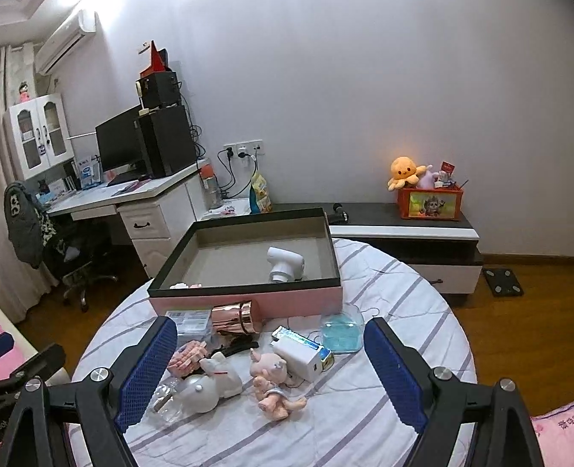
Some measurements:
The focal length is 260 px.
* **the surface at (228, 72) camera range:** 126 centimetres
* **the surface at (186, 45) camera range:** 120 centimetres
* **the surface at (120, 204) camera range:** 119 centimetres
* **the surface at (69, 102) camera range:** 152 centimetres
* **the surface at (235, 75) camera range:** 126 centimetres
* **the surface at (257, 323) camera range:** 32 centimetres
